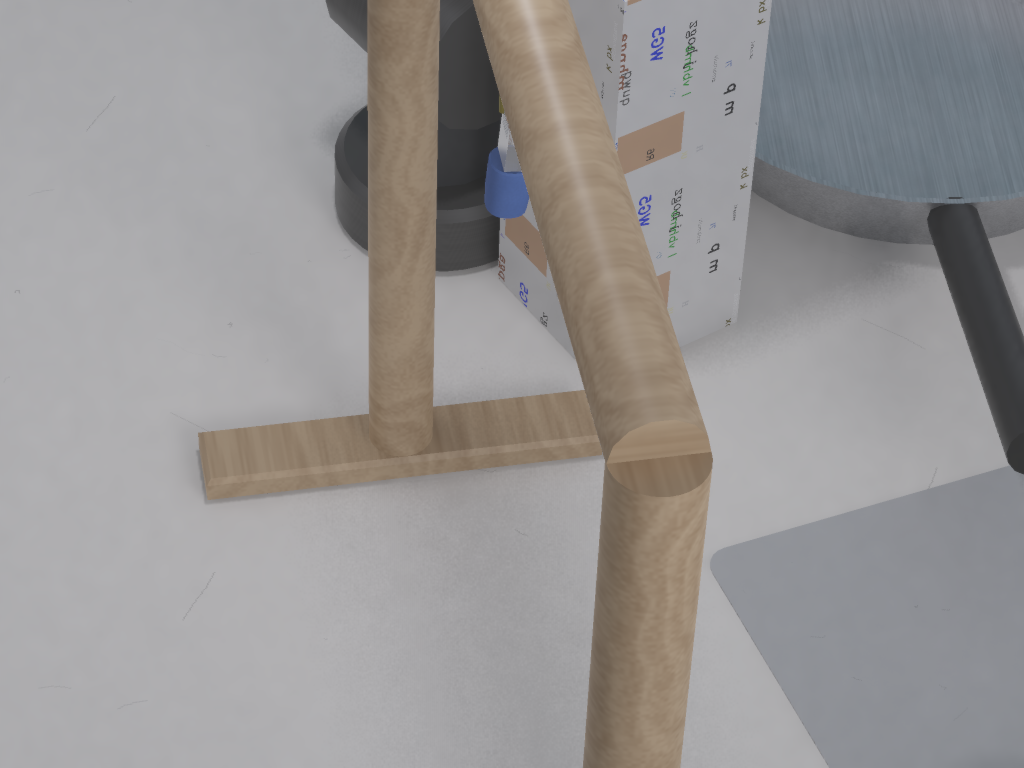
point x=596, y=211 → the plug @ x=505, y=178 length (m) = 0.13
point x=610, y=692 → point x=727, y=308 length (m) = 0.55
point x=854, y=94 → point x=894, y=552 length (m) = 0.28
